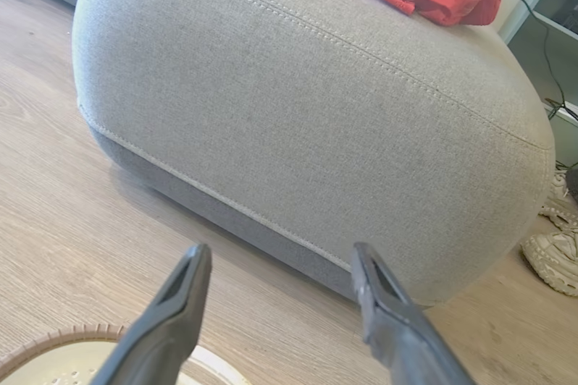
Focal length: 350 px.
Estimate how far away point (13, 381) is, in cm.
22.5
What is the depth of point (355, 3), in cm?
34.9
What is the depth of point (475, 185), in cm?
33.9
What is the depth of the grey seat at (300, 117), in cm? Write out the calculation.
Physical size ≈ 54.5 cm
Edges: (72, 33), (538, 205)
Size in pixels = √((538 - 72)² + (205 - 33)²) = 497 px
Depth = focal length · physical size / size in pixels = 350 · 54.5 / 497 = 38.4 cm
